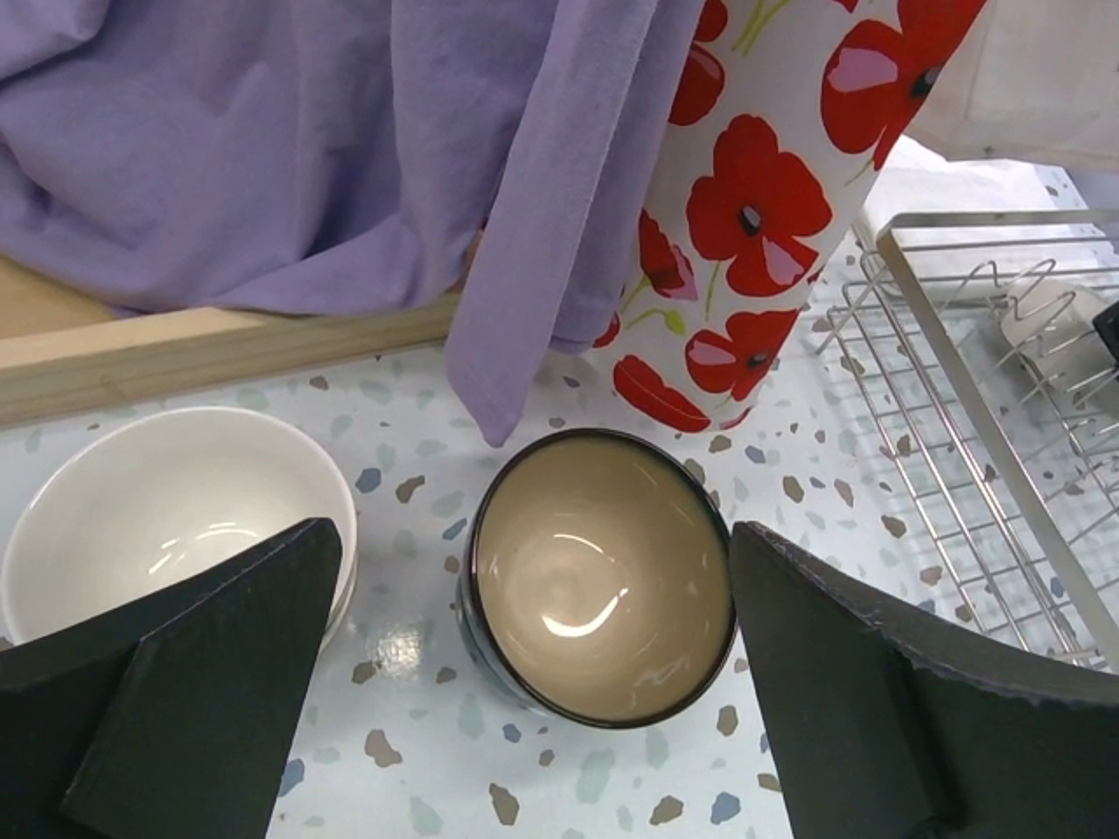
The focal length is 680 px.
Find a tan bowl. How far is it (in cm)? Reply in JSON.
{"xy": [604, 579], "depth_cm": 33.3}
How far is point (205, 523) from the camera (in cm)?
29.7
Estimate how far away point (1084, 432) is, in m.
0.557
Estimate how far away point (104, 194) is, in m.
0.345
